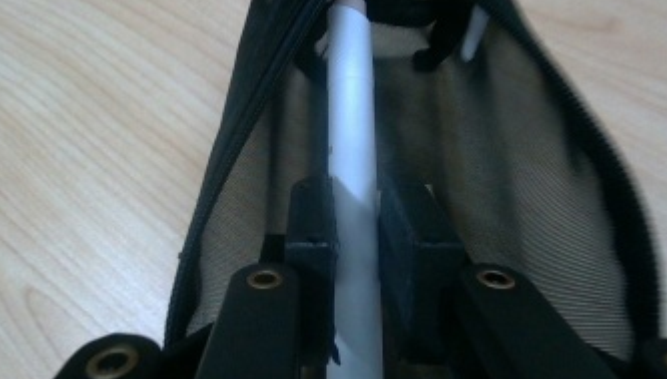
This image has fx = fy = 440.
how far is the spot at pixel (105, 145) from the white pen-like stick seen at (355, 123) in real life 11.5 cm
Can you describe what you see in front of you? I see an open, dark mesh pouch with zipped edges lying on a surface with a light wood grain. My two dark gripper fingers are on either side of a white item that runs into the pouch. Part of another pale item shows near the far end of the pouch.
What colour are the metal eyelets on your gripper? They are a brassy gold colour.
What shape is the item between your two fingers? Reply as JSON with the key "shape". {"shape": "long thin cylinder"}
